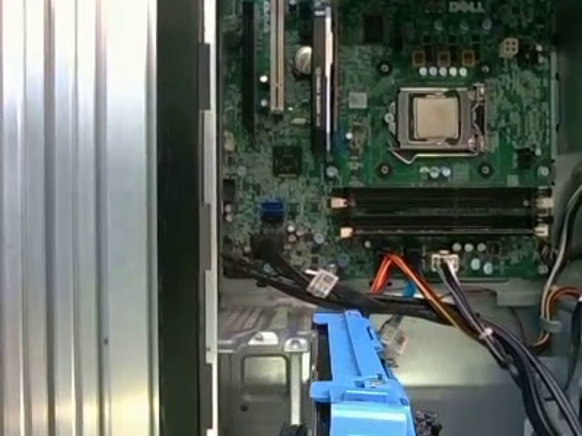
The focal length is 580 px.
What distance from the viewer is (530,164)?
0.413 meters

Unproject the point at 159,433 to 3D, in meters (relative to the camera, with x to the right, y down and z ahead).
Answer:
(-0.061, 0.101, 0.272)

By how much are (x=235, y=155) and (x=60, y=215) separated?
14.5 cm

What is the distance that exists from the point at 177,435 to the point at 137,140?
0.808ft

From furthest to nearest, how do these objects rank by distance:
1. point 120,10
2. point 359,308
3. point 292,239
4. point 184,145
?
1. point 120,10
2. point 292,239
3. point 359,308
4. point 184,145

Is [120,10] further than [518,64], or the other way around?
[120,10]

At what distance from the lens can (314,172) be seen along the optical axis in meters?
0.424

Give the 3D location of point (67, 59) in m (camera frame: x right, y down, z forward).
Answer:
(-0.170, -0.121, 0.449)

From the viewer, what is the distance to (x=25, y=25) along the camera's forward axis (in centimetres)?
45.1

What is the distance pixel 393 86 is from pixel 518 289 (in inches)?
7.08

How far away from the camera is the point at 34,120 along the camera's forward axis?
451 millimetres

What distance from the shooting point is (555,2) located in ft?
1.390

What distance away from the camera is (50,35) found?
45.0cm

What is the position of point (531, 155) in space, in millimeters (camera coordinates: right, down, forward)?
(177, -46, 415)

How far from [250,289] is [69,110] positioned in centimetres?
19.5

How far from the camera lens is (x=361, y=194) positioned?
0.416m

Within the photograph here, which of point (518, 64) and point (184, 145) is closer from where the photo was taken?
point (184, 145)

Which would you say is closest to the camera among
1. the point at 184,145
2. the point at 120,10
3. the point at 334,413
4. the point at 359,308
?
the point at 334,413

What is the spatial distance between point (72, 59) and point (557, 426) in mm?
420

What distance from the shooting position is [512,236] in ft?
1.373

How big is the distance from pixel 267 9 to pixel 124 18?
0.367 ft

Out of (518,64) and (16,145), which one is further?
(16,145)

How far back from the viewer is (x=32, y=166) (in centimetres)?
45.1
